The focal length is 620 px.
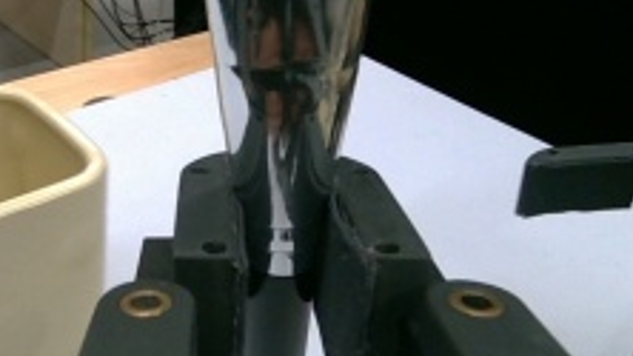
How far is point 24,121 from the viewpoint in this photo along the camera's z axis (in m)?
0.243

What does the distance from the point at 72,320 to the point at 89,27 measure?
1586mm

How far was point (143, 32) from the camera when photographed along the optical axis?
6.302 feet

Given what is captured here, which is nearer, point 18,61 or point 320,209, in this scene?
point 320,209

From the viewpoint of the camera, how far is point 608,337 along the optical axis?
0.369m

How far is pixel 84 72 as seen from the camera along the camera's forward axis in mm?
525

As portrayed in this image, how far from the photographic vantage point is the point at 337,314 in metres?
0.088

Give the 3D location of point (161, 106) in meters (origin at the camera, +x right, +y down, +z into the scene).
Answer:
(-0.120, -0.055, 0.466)

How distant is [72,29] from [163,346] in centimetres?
176.9

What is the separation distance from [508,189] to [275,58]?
42.4 centimetres

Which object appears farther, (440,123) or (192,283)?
(440,123)

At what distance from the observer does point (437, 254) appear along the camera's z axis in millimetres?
394

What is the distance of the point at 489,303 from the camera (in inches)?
2.94

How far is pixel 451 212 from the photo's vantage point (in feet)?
1.433

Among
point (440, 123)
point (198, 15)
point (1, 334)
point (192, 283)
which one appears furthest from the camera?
point (198, 15)

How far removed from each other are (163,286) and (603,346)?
1.131ft

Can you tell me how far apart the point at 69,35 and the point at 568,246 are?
1560 mm

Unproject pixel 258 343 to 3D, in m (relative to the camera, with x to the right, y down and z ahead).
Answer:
(-0.010, 0.028, 0.105)

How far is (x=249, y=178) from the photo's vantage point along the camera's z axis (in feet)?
0.281

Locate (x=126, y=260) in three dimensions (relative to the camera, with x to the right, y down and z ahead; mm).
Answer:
(-103, 45, 327)

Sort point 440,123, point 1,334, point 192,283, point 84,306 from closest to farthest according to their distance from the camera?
1. point 192,283
2. point 1,334
3. point 84,306
4. point 440,123
